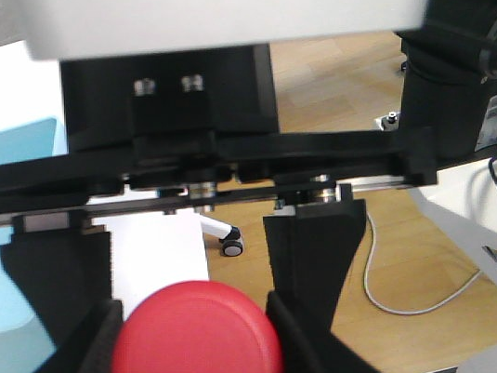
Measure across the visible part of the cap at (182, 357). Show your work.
True size ~ 3.3 cm
Edge pixels: (112, 357), (281, 357)
Apparent size = 281 - 112 = 169 px
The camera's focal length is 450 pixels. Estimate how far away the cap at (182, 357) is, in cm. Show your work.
Depth = focal length * true size / apparent size = 450 * 3.3 / 169 = 8.8 cm
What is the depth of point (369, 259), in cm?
120.7
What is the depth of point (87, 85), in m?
0.138
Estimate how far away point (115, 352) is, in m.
0.092
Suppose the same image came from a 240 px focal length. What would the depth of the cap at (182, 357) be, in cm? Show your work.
Depth = focal length * true size / apparent size = 240 * 3.3 / 169 = 4.7 cm
